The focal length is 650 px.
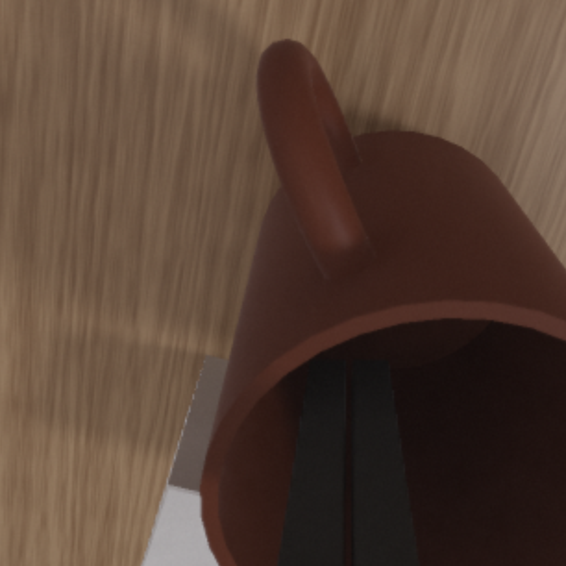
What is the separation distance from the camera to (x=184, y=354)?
21.8 cm

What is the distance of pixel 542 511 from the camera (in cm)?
14.3

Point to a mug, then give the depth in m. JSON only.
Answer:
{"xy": [474, 398], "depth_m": 0.184}

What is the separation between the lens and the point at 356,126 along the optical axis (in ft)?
0.58

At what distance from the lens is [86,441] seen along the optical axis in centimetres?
23.7
